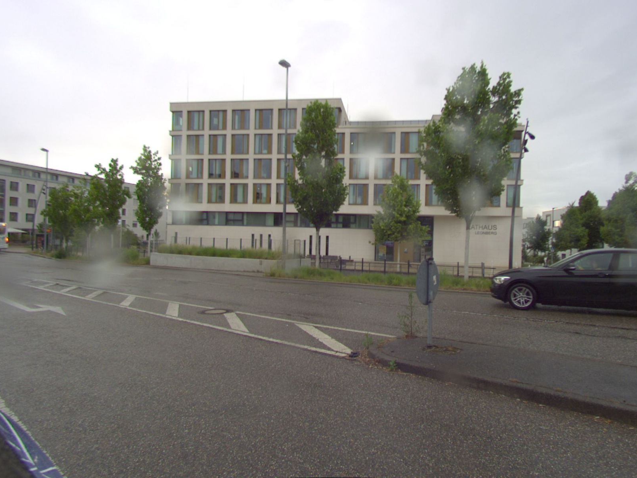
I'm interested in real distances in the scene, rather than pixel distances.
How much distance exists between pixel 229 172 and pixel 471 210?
4414cm

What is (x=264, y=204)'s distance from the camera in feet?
177

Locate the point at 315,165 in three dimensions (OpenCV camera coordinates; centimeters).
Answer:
(-12, -321, 1773)

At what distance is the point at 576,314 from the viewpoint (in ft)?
27.0

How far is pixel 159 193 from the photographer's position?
2598 cm

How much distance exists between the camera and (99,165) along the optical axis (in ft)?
95.1

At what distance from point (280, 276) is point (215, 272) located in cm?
462

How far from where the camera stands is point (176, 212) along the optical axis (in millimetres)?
55804

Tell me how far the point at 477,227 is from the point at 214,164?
118 ft

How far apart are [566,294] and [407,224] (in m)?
19.9

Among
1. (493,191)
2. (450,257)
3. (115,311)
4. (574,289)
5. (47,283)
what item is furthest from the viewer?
(450,257)

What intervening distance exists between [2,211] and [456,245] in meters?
86.0

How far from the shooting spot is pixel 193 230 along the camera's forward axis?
55211 millimetres

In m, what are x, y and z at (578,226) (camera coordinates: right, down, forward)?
(29.54, -1.39, 44.20)

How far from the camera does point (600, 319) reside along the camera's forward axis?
7743 millimetres

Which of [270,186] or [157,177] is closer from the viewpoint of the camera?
[157,177]

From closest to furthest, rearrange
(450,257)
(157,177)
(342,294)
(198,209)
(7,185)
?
(342,294) → (157,177) → (450,257) → (198,209) → (7,185)

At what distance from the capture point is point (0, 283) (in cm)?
1595

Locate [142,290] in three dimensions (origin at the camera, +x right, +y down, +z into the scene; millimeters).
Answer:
(-5909, 1665, 13542)

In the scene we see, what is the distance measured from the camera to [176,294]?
12.2 m

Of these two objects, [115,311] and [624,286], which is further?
[115,311]

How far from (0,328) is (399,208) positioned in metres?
23.4

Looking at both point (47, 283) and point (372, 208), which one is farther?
point (372, 208)
